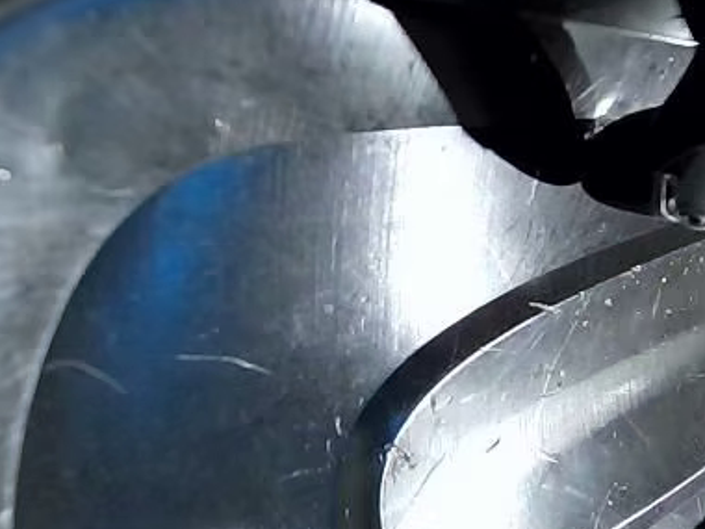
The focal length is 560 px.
Could you estimate how far the surface at (507, 399) is from the camera? Report lengths in metres. No need to be exact.
0.13 m.

closest to cam between the surface at (422, 249) and the surface at (405, 13)?
The surface at (405, 13).

If I'm looking through this camera, how far away is the surface at (453, 398)? Report lengths in metres. No need to be exact.
0.13 m.

what is distance of the surface at (333, 17) to the camera
Report lengths in metres. No need to be exact.
0.08 m.

how far apart the surface at (217, 171) and the surface at (422, 249)
Report lengths in metres. No need to be exact.
0.04 m.

I need the actual distance from the surface at (507, 399) to the surface at (333, 17), not the on-screen one. Report lengths in metres. No need to be exact.
0.09 m.

how far away is the surface at (217, 171) from the camera in this shot
Report lengths in metres. No need to be exact.
0.08 m.

